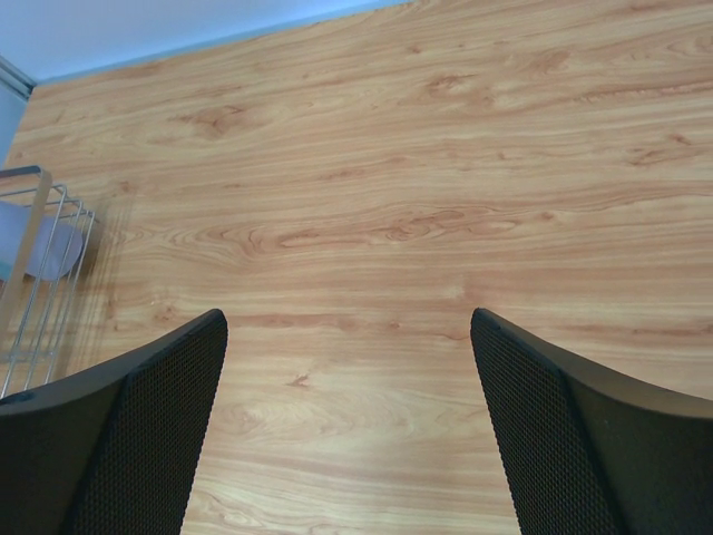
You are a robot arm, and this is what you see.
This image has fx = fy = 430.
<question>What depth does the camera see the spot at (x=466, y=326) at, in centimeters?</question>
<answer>Looks like 40.3 centimeters.</answer>
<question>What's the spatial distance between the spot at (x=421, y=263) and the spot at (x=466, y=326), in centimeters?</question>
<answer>They're about 7.7 centimeters apart.</answer>
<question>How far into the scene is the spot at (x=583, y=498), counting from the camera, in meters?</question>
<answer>Approximately 0.079 meters.</answer>
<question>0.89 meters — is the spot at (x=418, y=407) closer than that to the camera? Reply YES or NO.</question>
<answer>YES</answer>
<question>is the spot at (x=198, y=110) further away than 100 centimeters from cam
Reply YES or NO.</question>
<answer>NO</answer>
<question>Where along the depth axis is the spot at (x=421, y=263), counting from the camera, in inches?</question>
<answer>The camera is 17.3 inches from the spot at (x=421, y=263).</answer>
